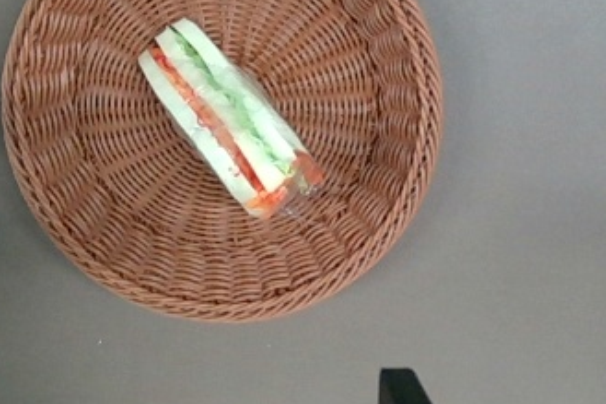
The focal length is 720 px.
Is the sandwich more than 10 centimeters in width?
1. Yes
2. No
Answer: 2
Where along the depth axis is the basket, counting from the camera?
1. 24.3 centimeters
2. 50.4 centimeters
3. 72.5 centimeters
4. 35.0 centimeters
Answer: 2
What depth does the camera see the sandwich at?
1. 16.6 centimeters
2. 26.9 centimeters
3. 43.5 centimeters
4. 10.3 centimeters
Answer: 3
